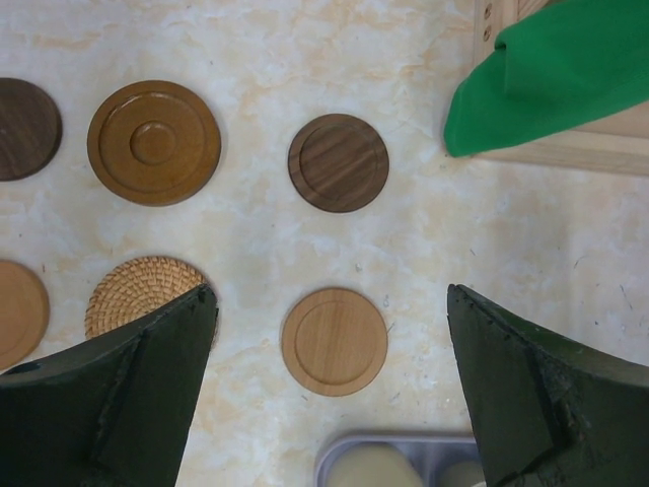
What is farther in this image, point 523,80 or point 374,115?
point 374,115

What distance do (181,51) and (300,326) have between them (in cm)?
26.8

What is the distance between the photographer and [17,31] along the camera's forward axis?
1.135 feet

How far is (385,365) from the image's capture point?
13.40 inches

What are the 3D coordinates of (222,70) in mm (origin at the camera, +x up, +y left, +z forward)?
(157, 97, 357)

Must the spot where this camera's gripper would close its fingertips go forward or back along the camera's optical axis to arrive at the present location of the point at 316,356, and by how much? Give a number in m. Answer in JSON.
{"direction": "forward", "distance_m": 0.182}

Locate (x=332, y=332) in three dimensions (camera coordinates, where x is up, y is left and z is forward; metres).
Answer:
(-0.074, -0.002, 0.334)

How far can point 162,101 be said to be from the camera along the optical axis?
0.34 meters

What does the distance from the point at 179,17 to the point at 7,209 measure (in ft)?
0.74

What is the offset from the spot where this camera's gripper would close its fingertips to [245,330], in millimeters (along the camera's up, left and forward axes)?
(-53, 72, 185)

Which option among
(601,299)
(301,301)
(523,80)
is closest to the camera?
(523,80)

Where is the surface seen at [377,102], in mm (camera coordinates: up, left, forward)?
(130, -44, 365)

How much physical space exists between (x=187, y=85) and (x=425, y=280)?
0.28 m

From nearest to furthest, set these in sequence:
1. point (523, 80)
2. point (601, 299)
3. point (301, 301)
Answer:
1. point (523, 80)
2. point (301, 301)
3. point (601, 299)

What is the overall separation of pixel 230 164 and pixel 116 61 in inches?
5.50

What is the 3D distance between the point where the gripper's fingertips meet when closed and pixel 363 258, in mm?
202

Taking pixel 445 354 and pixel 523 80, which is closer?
pixel 523 80

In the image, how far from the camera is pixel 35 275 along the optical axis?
0.33 meters

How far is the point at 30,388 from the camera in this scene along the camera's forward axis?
5.8cm

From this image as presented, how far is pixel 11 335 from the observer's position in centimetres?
31.3

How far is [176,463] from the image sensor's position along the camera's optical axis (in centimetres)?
11.3

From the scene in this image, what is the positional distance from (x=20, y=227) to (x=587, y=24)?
43.9cm

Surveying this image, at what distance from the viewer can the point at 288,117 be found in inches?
14.05

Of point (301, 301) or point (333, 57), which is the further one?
point (333, 57)

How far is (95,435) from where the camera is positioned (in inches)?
2.92

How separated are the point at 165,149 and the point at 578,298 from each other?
1.286ft

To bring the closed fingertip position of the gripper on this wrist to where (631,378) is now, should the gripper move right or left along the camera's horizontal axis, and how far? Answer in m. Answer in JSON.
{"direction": "right", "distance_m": 0.052}
